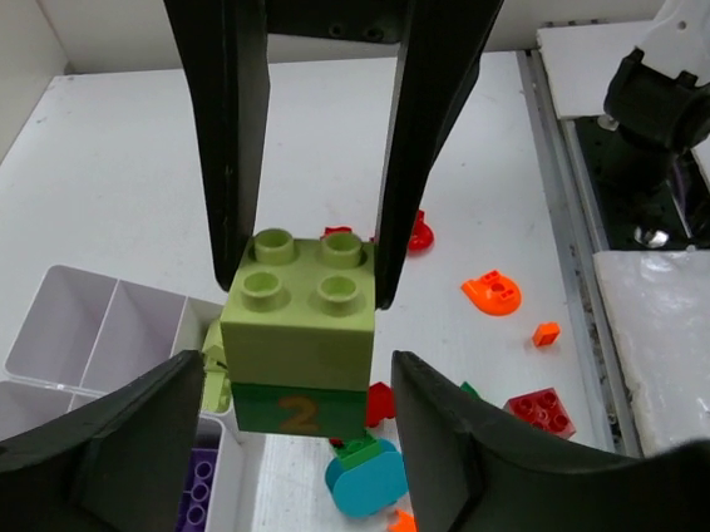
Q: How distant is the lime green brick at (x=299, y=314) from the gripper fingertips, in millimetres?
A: Roughly 51 millimetres.
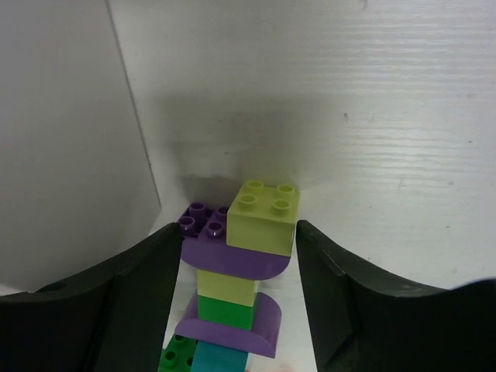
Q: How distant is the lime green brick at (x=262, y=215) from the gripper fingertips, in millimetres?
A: Roughly 23 millimetres.
